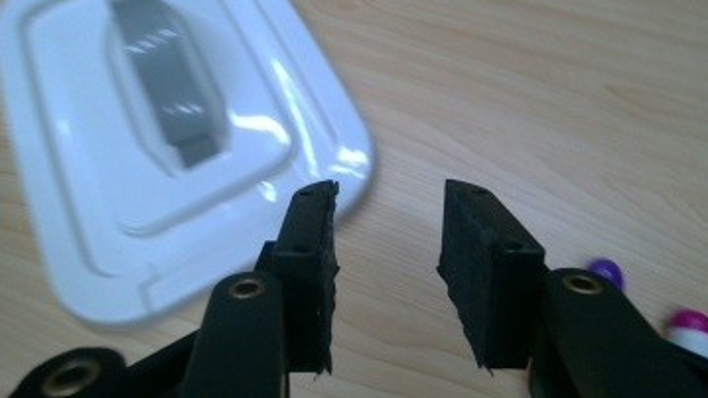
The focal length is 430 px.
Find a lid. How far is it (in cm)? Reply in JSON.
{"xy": [135, 146], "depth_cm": 22.4}
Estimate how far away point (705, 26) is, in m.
0.245
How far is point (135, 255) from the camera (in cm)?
20.4
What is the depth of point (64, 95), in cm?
24.1
